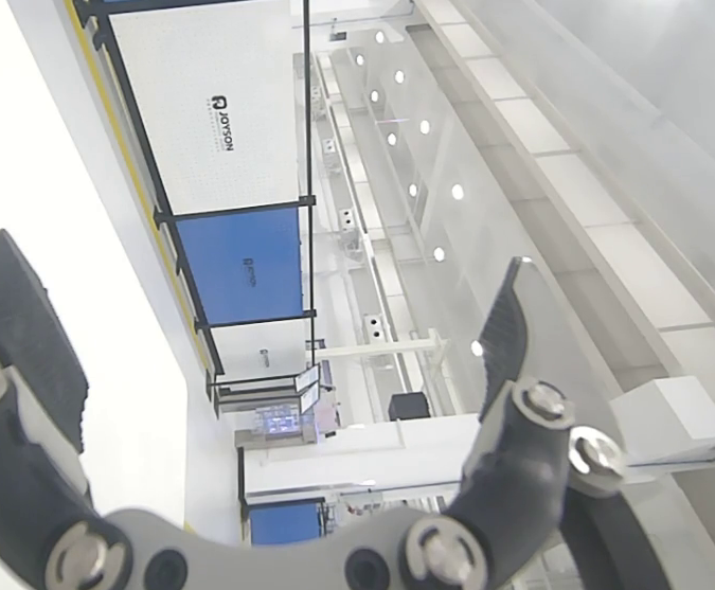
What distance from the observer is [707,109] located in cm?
344.2

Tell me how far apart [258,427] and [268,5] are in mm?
3907

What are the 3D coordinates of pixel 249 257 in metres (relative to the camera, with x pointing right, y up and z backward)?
(-0.709, 0.239, -3.087)

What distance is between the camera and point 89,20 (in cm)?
189.3

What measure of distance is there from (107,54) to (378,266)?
16.060 feet

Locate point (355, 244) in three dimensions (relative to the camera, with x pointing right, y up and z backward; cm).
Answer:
(-4.0, 69.5, -657.8)

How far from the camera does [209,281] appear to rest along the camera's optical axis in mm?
3190

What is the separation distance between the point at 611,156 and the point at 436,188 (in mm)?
2026

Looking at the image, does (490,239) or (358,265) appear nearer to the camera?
(490,239)

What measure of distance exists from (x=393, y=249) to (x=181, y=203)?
425.9cm

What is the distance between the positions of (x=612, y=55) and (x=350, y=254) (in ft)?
11.707

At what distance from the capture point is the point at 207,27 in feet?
6.564

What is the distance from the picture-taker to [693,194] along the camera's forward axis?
3696 millimetres

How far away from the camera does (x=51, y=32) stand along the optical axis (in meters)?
1.614

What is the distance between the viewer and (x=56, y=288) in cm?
42.6

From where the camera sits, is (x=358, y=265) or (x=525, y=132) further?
(x=358, y=265)

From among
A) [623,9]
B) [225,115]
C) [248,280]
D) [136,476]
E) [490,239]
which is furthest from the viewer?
[490,239]

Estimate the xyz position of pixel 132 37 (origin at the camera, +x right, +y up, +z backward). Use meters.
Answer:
(-1.034, 1.199, -1.962)

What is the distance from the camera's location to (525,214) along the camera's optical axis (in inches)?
190.32

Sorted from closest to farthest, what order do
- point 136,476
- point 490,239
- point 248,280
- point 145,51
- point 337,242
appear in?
point 136,476 < point 145,51 < point 248,280 < point 490,239 < point 337,242

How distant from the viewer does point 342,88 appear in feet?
23.379

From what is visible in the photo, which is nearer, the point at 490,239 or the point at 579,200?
the point at 579,200

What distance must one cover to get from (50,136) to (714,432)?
12.261ft
